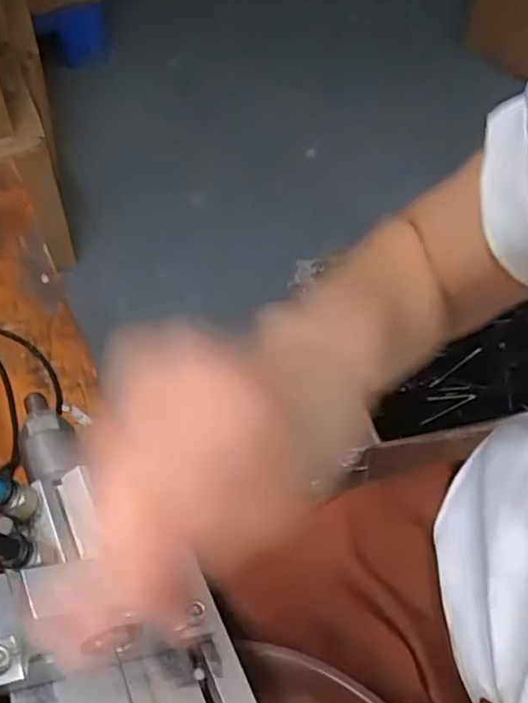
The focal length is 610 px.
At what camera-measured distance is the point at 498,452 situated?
0.44 m

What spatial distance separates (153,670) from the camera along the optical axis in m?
0.25

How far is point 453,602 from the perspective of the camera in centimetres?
40.3

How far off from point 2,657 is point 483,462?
1.155 feet

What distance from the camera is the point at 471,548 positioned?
41.5 centimetres

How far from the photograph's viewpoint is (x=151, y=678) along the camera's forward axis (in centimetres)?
24.4

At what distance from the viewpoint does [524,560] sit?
38.3cm

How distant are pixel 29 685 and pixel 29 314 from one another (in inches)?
10.57

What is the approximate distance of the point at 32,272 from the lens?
0.46m

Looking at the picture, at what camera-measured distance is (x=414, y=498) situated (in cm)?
46.0

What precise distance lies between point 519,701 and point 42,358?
1.193 ft

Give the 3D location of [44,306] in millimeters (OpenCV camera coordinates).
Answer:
(-153, -25, 441)

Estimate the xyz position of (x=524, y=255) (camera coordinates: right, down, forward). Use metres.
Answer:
(0.118, -0.036, 0.321)

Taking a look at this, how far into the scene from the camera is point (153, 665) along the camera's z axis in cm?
24.7

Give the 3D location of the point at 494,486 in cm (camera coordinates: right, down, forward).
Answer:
(15.8, 9.8, 42.8)
